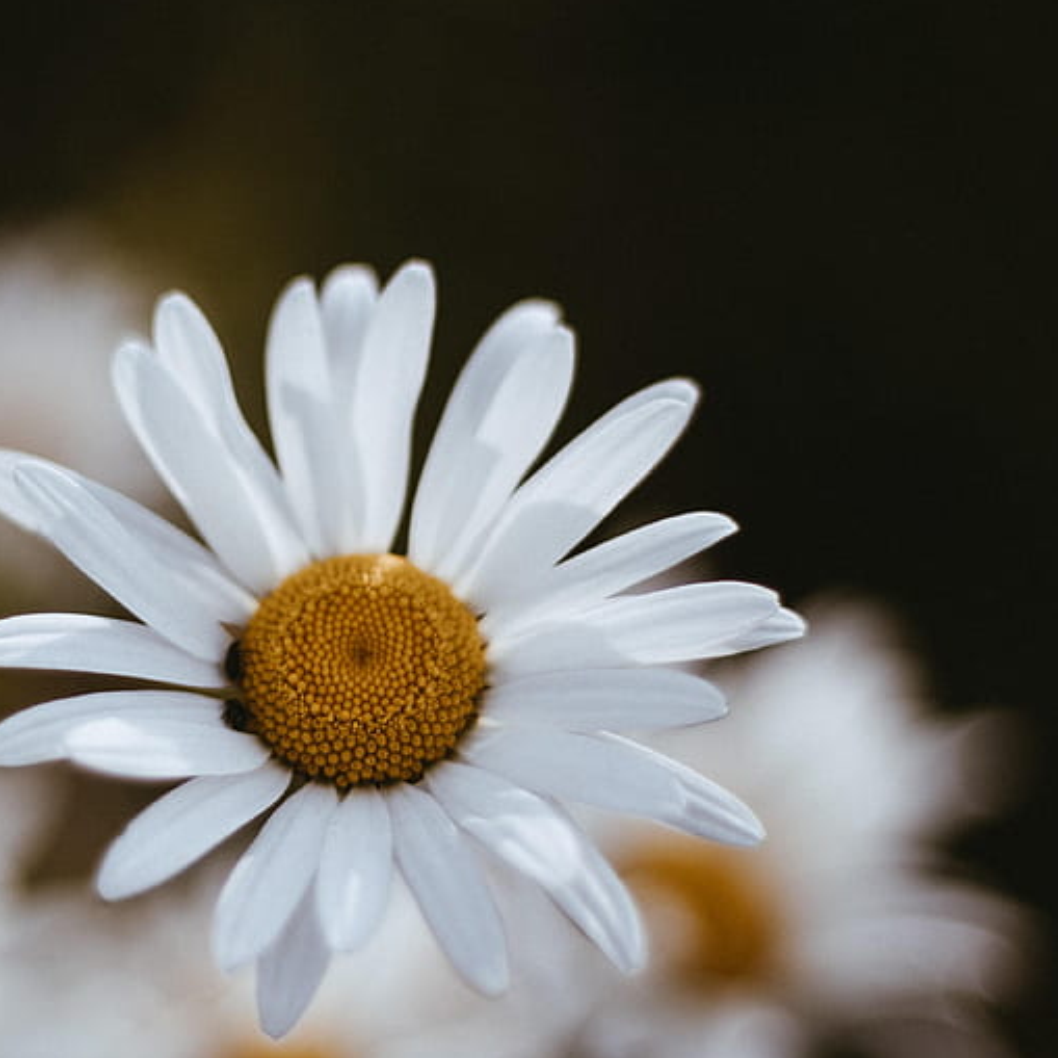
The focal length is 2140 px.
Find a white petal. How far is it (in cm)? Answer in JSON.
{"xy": [655, 630], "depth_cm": 11.9}
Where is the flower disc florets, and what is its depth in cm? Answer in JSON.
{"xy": [360, 670], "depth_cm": 12.4}
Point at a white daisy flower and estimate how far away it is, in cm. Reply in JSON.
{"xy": [379, 635], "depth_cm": 12.5}
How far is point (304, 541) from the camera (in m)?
0.132
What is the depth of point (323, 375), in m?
0.128
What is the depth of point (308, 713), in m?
0.123
